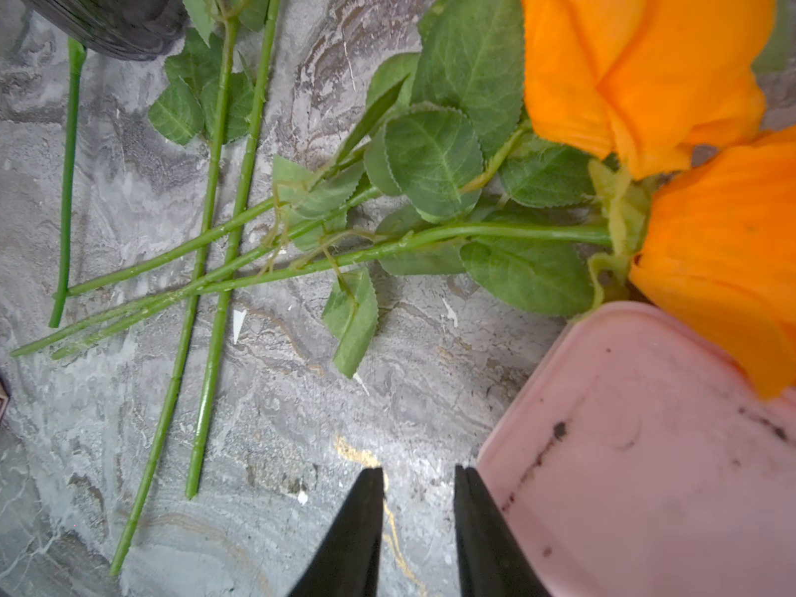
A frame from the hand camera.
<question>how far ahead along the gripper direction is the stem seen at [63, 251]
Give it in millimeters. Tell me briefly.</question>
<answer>Around 164 mm to go.</answer>
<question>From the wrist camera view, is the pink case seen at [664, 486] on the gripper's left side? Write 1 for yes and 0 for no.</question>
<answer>0</answer>
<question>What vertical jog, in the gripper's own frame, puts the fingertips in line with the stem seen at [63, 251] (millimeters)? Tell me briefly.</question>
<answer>Approximately 5 mm up.</answer>
